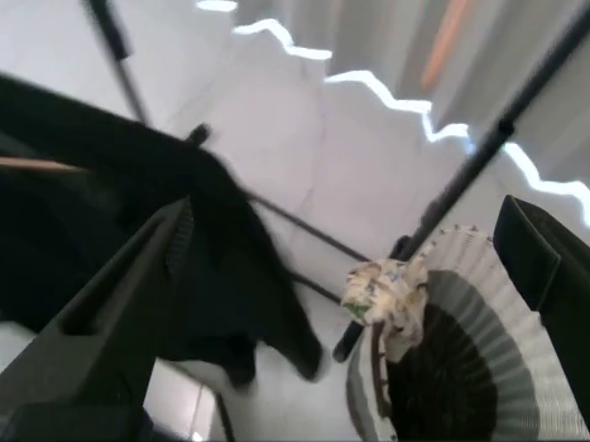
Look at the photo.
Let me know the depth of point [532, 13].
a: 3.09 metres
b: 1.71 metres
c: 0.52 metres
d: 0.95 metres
d
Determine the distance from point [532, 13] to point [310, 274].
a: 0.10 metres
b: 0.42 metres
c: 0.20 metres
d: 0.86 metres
d
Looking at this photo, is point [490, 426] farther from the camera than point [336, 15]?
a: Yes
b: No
b
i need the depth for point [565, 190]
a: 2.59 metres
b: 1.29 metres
b
